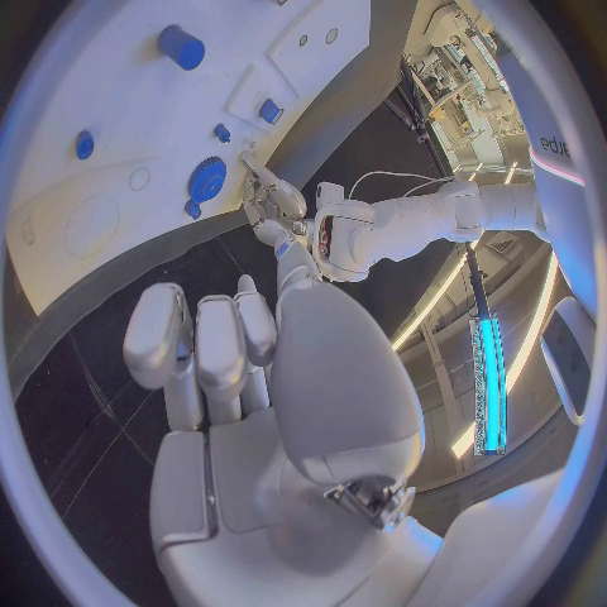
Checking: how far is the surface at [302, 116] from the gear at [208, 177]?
21.3cm.

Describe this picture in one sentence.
A fisheye view shows white robotic hands near a pale board with blue gears and other blue parts on it, with a workshop-like room in the background.

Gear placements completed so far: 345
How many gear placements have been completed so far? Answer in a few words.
345 gear placements

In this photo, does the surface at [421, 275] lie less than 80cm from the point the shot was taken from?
No.

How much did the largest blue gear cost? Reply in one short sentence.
I can't tell its cost from the photo.

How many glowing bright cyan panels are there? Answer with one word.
One

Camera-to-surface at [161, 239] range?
21.1cm.

